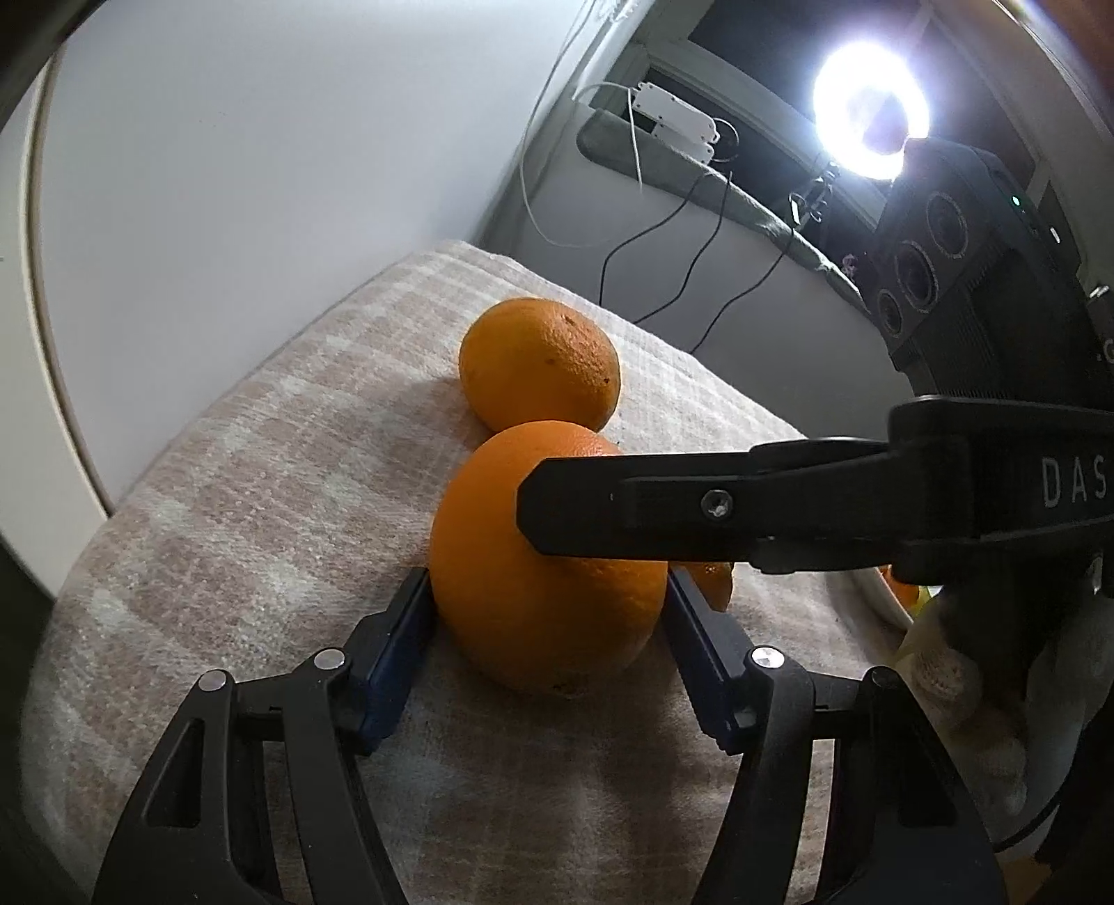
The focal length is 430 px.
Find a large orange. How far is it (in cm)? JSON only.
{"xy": [535, 359], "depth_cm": 16.0}
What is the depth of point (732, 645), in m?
0.08
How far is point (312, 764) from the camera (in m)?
0.04
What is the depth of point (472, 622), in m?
0.09
